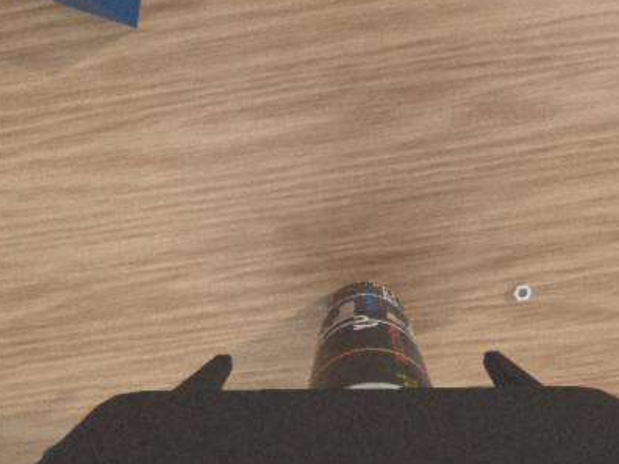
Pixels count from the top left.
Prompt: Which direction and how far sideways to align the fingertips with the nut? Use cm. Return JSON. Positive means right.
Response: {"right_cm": 10.7}

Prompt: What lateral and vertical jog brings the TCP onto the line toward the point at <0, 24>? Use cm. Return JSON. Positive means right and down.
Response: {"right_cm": -19.3, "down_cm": -13.1}

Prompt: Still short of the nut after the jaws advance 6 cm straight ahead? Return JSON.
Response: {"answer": true}

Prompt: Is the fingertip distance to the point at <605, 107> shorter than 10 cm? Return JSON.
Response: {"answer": false}

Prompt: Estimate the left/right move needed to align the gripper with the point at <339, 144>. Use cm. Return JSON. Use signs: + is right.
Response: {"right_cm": -1.0}

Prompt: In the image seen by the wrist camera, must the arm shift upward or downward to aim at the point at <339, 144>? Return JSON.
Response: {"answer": "up"}

